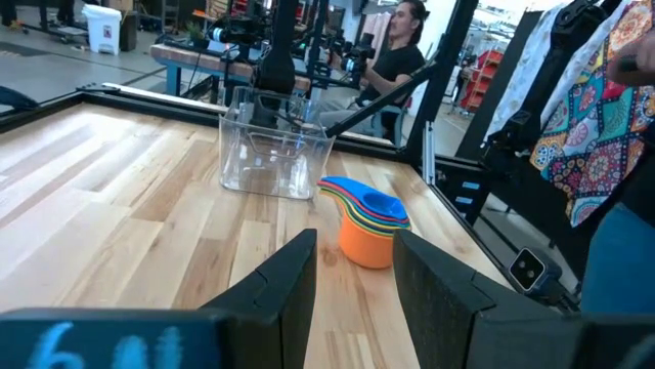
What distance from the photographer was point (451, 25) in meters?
0.670

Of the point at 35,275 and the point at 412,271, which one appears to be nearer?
the point at 412,271

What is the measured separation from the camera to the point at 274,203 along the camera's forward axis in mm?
493

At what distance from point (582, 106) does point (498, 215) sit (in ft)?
4.272

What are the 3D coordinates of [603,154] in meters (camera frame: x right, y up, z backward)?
(1.711, 0.206, -2.049)

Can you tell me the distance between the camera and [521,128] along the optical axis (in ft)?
2.598

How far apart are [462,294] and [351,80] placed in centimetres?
197.9

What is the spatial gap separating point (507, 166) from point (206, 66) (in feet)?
4.741

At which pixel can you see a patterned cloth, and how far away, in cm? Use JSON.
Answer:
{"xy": [583, 113], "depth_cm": 228.7}

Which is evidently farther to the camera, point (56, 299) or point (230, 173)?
point (230, 173)

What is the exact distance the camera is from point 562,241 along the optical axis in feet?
8.358

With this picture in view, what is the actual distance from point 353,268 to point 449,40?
53.9 cm

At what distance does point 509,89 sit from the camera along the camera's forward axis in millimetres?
2678

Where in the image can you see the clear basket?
(272, 154)

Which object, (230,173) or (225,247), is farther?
(230,173)

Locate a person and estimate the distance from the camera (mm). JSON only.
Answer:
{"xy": [394, 56], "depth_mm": 2257}

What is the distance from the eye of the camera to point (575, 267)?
2.345 metres

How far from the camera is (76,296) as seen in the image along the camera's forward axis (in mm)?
273

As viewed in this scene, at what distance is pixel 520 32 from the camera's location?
270.8 cm

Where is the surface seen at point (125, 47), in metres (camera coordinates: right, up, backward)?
(-3.228, 2.204, -5.185)
